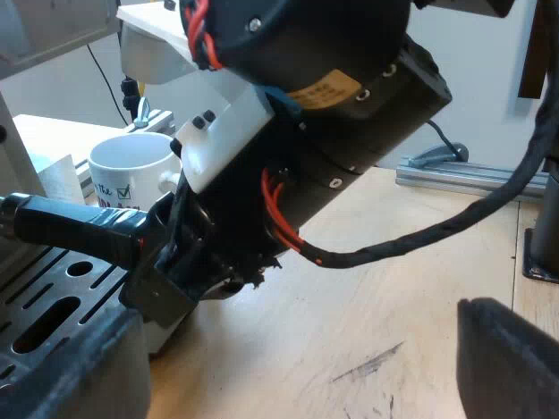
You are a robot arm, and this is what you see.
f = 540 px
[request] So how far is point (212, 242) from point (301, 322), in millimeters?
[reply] 232
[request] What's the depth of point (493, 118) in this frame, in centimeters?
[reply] 104.1
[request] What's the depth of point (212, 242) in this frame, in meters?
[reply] 0.225
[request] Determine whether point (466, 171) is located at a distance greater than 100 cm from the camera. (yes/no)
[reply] No
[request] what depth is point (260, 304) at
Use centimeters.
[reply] 45.8
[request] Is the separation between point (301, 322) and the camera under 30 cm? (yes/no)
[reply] No
